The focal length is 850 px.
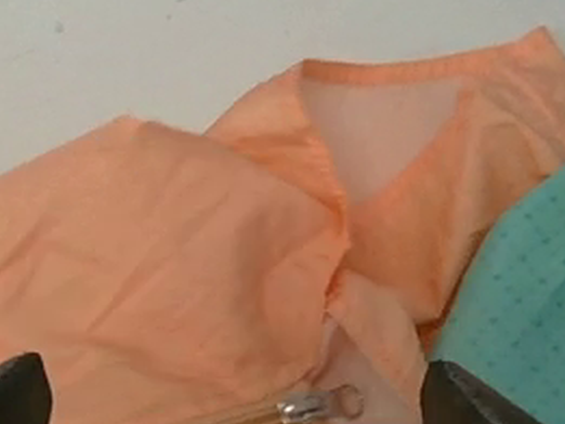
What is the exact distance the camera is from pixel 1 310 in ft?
0.957

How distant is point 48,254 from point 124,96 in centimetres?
12.3

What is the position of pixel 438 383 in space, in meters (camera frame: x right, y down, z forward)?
(0.024, 0.027, 0.132)

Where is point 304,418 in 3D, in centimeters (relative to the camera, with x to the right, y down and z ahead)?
(0.7, 6.8, 27.3)

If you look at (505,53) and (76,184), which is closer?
(76,184)

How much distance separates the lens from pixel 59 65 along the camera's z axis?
410 mm

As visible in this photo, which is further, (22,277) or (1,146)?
(1,146)

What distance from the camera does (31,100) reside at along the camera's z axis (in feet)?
1.335

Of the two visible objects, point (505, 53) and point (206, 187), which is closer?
point (206, 187)

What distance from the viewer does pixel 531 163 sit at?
0.954 feet

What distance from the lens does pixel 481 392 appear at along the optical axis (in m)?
0.124

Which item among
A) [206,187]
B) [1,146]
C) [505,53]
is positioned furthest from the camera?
[1,146]

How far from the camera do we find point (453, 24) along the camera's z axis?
354 mm

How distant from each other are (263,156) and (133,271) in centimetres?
6.1

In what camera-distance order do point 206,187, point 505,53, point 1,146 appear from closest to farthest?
1. point 206,187
2. point 505,53
3. point 1,146

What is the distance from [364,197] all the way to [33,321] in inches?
5.08

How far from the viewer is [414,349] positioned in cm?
28.4

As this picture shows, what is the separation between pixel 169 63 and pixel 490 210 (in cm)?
17.1

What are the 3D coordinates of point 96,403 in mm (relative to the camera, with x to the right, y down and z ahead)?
(-63, 64, 279)

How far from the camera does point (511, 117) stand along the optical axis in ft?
0.965

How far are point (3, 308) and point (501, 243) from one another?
0.170m

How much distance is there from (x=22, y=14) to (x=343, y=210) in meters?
0.226

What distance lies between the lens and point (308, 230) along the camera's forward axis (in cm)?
29.0
